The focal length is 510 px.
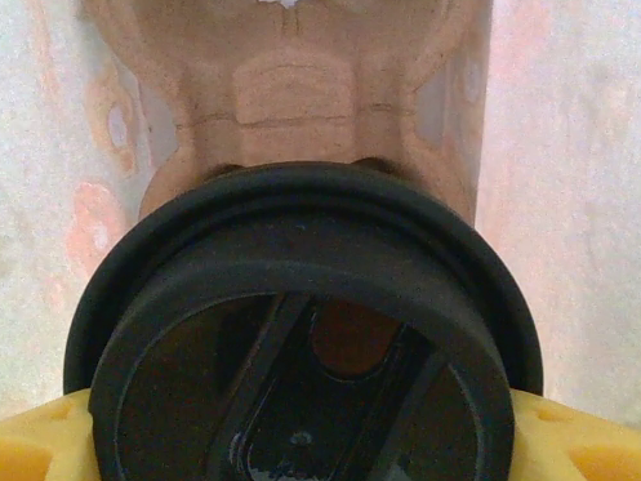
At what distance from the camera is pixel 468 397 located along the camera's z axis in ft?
0.24

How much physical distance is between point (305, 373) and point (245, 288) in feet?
0.07

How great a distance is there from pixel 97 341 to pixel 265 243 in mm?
39

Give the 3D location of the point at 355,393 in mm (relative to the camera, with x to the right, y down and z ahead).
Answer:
(6, 25, 82)

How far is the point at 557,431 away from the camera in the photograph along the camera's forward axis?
7.5cm

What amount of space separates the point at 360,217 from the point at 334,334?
0.02 metres

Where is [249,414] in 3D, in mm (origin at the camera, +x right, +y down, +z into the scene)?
(-11, 28, 80)

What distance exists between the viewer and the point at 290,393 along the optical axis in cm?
8.2

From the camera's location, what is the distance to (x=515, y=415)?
7.8 cm

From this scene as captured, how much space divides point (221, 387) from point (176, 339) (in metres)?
0.01

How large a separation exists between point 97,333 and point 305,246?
0.04m

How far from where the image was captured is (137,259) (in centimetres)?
8.4

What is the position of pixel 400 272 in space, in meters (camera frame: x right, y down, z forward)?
(0.012, 0.005, 0.074)

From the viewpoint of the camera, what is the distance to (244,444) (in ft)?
0.27

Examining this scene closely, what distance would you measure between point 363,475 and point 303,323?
0.087 ft

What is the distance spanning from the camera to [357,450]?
0.270 ft

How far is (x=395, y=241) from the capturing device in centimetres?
8.3

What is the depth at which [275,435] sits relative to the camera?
0.08 m
